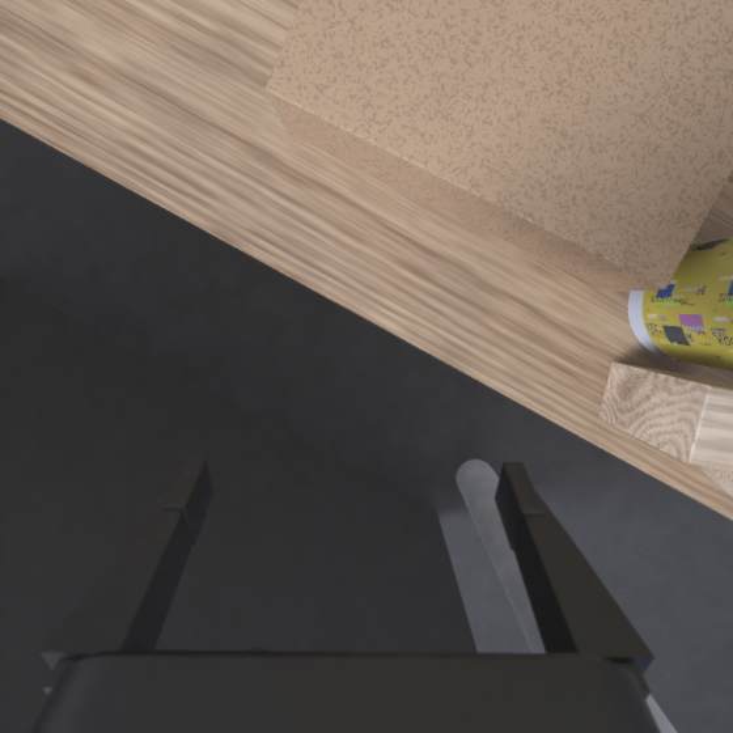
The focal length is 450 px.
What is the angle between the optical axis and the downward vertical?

8 degrees

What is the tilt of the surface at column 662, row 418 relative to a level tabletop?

90 degrees

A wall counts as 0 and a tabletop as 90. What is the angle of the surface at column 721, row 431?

90 degrees

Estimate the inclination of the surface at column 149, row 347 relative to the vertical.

89 degrees

